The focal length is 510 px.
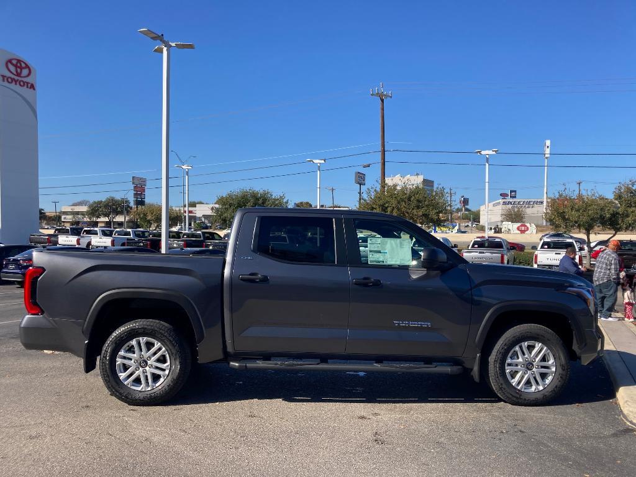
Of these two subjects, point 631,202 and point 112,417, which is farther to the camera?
point 631,202

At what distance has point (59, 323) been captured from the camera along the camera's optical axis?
16.8 ft

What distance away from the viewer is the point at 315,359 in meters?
5.11

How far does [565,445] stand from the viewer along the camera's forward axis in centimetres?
440

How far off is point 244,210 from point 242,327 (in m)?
1.24

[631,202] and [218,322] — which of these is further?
[631,202]

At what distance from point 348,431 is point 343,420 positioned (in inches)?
11.3

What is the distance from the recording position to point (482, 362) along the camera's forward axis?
5312 mm

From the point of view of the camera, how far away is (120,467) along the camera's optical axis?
3.87 meters

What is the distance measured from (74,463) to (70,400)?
1588mm

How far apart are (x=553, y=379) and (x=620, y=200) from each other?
102 feet

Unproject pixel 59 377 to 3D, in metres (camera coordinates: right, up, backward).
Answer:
(-3.16, -1.70, -6.17)

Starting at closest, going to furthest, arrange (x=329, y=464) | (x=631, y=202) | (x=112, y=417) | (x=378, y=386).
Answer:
(x=329, y=464), (x=112, y=417), (x=378, y=386), (x=631, y=202)

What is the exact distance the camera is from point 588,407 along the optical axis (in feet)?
17.7

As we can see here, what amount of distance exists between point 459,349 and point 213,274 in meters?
2.59

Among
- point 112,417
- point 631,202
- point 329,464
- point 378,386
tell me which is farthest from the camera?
point 631,202

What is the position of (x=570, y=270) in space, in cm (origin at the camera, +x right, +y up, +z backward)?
(542, -69, -1087)

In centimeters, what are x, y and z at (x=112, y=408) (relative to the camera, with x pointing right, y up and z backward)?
(-209, -173, -514)

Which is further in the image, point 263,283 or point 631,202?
point 631,202

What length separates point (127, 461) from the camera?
3971mm

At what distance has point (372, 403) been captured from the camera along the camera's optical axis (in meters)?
5.39

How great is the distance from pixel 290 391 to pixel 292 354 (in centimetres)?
85

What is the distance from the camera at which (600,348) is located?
531 cm
